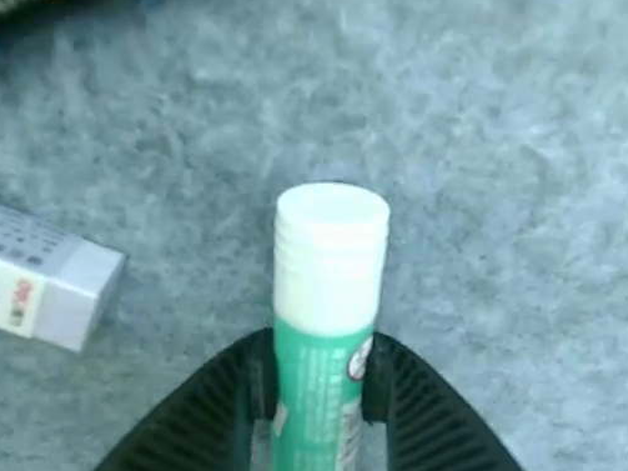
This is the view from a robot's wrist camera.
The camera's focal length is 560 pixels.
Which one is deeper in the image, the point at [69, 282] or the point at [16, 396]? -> point at [16, 396]
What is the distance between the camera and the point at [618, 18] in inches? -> 3.4
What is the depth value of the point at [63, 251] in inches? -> 4.2
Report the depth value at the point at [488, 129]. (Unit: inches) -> 3.8
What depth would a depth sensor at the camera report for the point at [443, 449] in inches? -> 3.5
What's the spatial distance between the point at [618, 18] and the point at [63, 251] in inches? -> 4.1
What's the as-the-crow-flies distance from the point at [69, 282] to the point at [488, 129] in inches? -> 3.1
